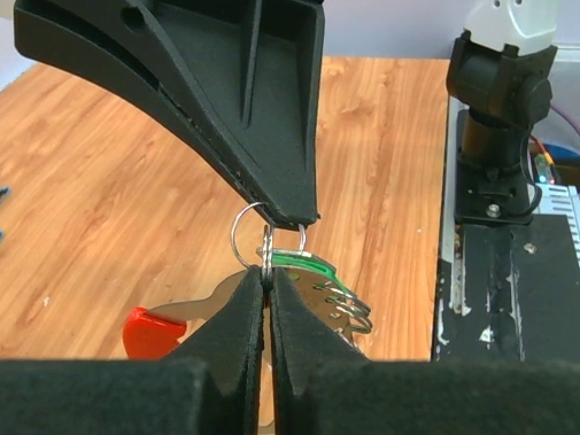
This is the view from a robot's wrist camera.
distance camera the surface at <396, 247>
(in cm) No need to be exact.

~48 centimetres

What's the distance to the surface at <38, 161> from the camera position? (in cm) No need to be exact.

~64 centimetres

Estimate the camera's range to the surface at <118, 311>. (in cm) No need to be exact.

~45 centimetres

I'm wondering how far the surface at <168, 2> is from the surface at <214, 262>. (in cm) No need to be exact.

~34 centimetres

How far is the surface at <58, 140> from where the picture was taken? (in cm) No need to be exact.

~67 centimetres

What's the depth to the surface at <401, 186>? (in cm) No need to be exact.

~55 centimetres

